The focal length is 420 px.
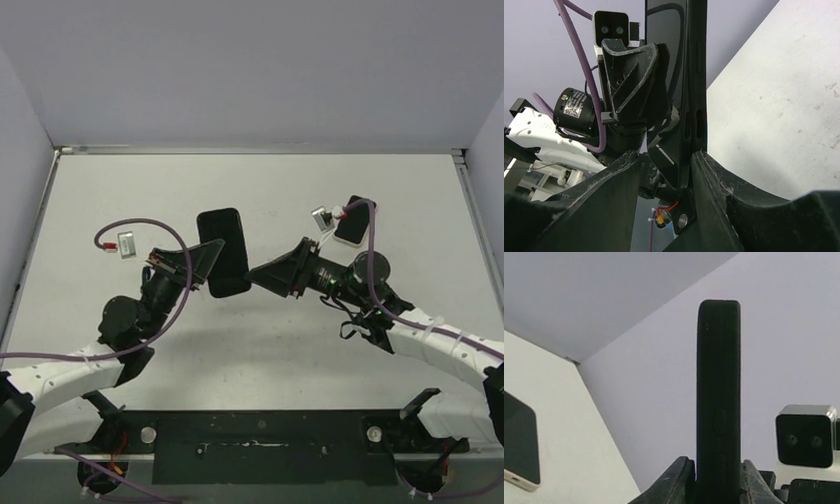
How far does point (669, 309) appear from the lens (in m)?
0.958

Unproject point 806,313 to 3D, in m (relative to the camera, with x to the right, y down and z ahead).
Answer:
(0.276, -0.132, 0.848)

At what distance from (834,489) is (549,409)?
1.795 ft

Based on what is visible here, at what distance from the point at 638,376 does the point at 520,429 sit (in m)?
0.387

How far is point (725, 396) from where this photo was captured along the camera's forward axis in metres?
0.105

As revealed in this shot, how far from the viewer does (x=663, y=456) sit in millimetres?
869

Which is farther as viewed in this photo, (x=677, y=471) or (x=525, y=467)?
(x=525, y=467)

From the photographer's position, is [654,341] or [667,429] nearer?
[667,429]

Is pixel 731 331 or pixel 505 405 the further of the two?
pixel 505 405

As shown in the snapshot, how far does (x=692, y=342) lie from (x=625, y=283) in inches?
7.15

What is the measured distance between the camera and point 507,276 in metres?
0.719

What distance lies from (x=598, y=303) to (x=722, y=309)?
2.550 feet

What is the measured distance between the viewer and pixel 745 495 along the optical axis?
4.00 inches

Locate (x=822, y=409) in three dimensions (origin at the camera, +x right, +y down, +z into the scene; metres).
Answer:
(0.107, 0.022, 0.288)

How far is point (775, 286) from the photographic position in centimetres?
88.7

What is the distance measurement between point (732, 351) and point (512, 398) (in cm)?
56.2

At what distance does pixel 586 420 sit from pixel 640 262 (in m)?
0.308

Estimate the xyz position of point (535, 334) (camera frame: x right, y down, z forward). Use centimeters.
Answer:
(-25.5, -8.1, 85.7)

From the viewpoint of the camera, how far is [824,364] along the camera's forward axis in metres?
0.806

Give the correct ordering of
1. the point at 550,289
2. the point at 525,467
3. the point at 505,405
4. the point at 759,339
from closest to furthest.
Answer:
the point at 525,467, the point at 505,405, the point at 550,289, the point at 759,339

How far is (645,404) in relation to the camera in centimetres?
91.7

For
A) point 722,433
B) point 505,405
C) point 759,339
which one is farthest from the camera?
point 759,339

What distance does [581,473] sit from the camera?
2.191 ft
